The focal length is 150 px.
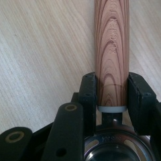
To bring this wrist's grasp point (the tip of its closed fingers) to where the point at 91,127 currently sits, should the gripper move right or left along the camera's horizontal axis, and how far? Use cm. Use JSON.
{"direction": "left", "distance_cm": 2.0}

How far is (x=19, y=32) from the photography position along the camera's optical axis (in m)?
0.120

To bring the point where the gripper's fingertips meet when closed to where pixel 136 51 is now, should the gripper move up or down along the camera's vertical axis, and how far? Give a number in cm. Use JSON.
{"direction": "up", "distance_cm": 2.9}

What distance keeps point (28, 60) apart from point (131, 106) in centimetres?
8.4

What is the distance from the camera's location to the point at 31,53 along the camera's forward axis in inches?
4.69

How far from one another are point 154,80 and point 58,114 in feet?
0.259

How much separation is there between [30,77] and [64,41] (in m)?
0.038

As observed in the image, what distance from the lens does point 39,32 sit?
0.387ft

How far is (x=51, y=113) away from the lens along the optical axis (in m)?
0.117

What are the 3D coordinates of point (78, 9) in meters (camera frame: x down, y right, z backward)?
(-0.055, -0.001, -0.113)

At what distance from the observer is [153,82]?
10.6 centimetres

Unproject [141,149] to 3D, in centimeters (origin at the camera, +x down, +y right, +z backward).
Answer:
(3.9, 3.4, -7.7)

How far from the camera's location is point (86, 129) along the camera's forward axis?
0.254 feet

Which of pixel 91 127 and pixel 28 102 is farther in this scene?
pixel 28 102

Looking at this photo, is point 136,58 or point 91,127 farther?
point 136,58

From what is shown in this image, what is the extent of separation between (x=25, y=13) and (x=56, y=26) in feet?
0.085

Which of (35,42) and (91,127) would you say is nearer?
(91,127)

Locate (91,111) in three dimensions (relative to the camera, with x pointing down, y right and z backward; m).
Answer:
(0.016, 0.006, -0.075)

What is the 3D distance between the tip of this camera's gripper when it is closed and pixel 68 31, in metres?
0.057

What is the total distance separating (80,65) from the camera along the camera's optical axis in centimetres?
11.4

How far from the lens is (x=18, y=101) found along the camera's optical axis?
0.121 metres

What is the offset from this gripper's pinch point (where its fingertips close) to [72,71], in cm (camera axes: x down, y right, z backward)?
(-1.3, -3.2, -0.5)

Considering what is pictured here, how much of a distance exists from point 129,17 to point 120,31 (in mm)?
35

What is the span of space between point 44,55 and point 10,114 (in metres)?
0.053

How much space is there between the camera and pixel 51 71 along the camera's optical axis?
117 millimetres
